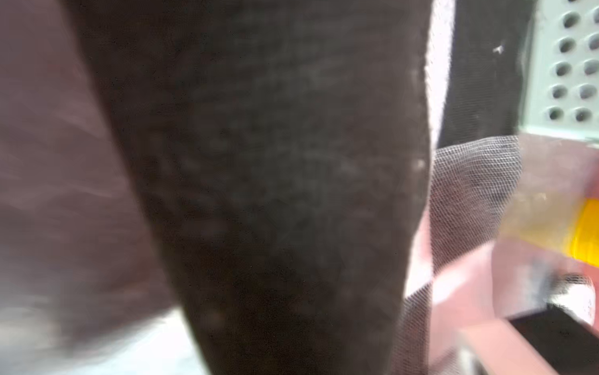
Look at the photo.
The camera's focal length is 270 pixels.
(1) Depth check: which is nearer the camera, the spot at (163, 357) or the spot at (16, 231)?
Solution: the spot at (16, 231)
(2) Depth check: which is nearer the camera, the spot at (490, 139) or the spot at (34, 344)?
Solution: the spot at (34, 344)
(3) At what distance from the camera does the spot at (18, 313) appear in cm?
Solution: 8.1 cm
